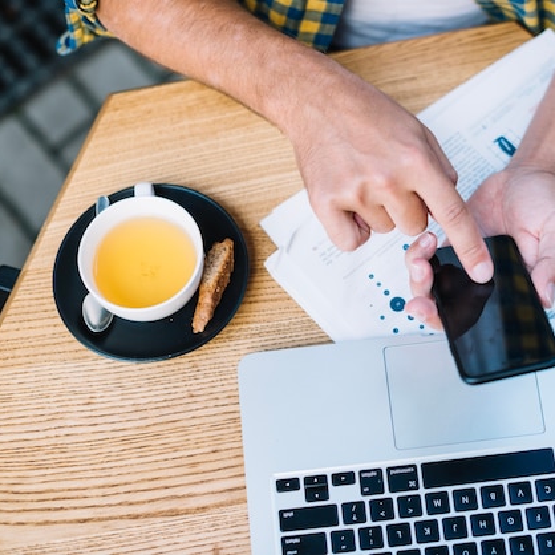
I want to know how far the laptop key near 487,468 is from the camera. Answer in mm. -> Approx. 715 mm
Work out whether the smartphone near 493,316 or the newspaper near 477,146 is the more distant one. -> The newspaper
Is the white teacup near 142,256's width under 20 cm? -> Yes
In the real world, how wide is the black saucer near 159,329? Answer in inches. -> Approx. 5.6 in
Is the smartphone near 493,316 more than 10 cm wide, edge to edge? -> No
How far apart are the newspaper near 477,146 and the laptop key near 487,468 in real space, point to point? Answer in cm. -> Approx. 25.5 cm
